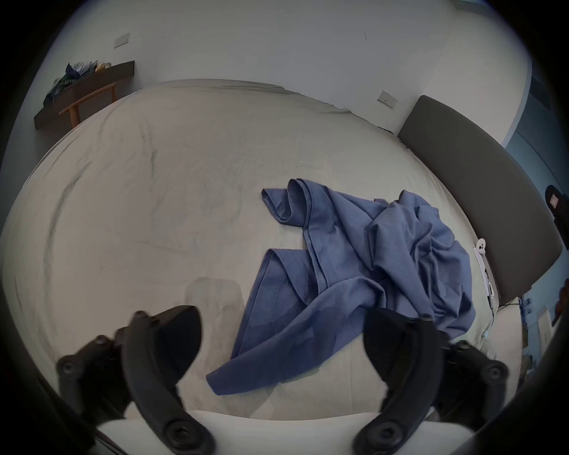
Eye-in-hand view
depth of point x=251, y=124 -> Around 363 mm.
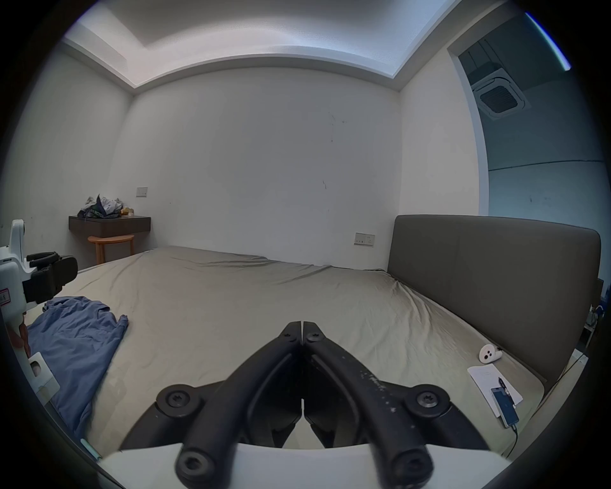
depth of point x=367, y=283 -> Around 1126 mm.
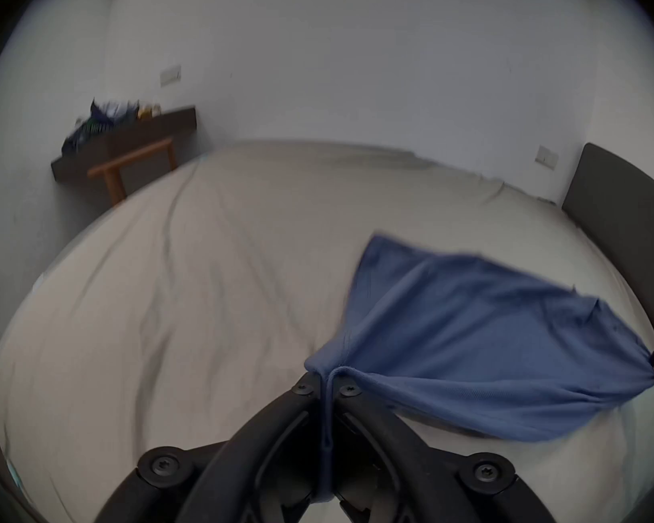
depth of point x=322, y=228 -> Around 423 mm.
